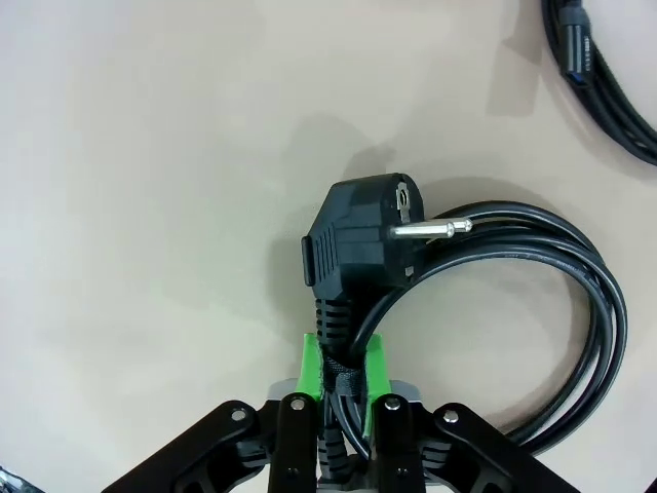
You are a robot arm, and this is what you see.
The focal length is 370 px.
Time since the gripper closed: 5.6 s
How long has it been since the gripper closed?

It has been 5.6 seconds since the gripper closed.

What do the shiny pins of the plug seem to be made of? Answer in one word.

Metal

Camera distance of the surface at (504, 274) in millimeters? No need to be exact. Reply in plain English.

I'd estimate 156mm.

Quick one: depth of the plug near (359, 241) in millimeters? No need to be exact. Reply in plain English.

Depth: 111mm.

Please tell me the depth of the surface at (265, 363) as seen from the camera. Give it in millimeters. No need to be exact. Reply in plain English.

Depth: 173mm.

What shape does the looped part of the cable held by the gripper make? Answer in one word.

Circle

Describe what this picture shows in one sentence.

A black gripper with green fingertips holds a bundled black power cable with a plug above a pale surface, with part of another black cable at the top right.

